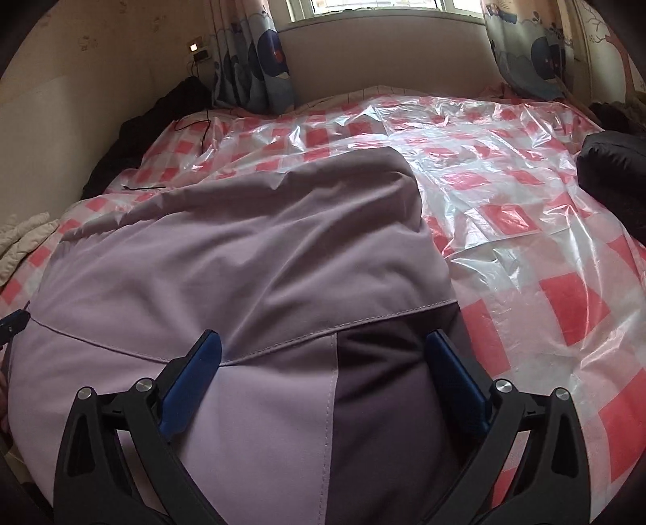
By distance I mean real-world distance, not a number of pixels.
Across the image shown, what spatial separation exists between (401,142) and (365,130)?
5.38 inches

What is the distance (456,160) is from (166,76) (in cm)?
145.1

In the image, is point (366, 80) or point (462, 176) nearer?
point (462, 176)

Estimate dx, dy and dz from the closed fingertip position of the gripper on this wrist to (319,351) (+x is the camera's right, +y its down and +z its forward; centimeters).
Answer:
(-0.1, 0.9, -0.6)

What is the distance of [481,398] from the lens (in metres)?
0.06

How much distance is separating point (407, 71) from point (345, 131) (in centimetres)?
58.0

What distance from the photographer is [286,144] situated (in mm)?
608

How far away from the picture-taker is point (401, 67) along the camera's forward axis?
30.15 inches

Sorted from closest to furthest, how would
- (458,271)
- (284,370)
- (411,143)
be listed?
(284,370) → (458,271) → (411,143)

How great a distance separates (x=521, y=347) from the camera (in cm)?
11.0

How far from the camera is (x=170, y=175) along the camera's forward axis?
675 mm

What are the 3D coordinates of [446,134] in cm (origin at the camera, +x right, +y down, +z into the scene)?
(28.9, -29.4, 46.2)

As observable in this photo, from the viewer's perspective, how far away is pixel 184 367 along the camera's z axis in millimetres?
81

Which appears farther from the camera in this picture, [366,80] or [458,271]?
[366,80]

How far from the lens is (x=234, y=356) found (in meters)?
0.12

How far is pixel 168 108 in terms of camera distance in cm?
76.5

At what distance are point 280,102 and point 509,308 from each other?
106.2 centimetres

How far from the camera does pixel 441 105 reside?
0.57 m

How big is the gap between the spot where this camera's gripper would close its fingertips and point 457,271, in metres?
0.12

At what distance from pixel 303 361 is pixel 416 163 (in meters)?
0.38

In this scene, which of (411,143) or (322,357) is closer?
(322,357)

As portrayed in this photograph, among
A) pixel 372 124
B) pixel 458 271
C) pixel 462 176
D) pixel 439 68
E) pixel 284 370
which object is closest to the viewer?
pixel 284 370

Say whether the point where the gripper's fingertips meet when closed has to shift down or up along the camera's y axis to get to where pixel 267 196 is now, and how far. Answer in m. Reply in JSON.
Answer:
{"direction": "up", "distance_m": 0.089}

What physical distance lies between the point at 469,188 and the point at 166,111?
3.645 ft

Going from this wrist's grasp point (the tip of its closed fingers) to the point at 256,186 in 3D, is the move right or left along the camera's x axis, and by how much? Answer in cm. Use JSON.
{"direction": "left", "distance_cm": 5.0}

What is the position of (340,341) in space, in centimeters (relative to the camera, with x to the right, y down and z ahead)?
(1.1, 4.0, 12.4)

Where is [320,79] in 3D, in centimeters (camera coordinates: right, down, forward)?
(0.3, -78.8, 85.6)
